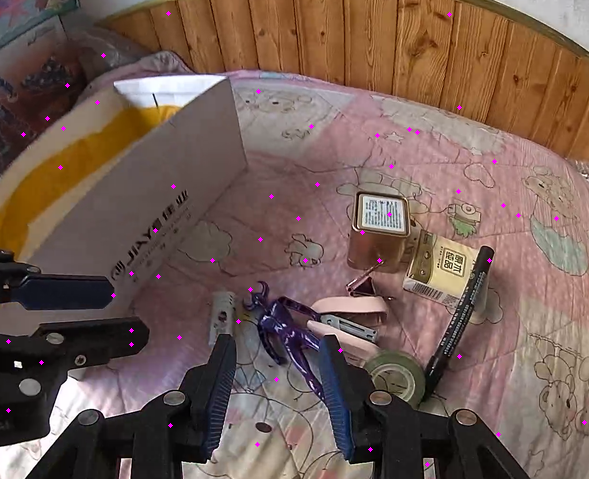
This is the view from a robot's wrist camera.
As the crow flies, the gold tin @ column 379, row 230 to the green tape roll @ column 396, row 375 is 11 cm.
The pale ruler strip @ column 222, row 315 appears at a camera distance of 23 cm.
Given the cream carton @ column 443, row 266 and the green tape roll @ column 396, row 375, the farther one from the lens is the cream carton.
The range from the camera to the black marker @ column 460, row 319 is 19 cm.
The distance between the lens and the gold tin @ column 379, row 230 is 22 cm.
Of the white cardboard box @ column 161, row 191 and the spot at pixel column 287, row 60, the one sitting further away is the spot at pixel column 287, row 60.
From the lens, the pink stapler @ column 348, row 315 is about 21 cm away.
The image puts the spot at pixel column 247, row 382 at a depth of 20 cm.
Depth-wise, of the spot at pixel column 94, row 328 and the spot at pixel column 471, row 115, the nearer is the spot at pixel column 94, row 328.
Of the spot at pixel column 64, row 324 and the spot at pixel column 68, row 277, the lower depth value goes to the spot at pixel column 64, row 324.
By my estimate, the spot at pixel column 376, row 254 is 23 cm from the camera.
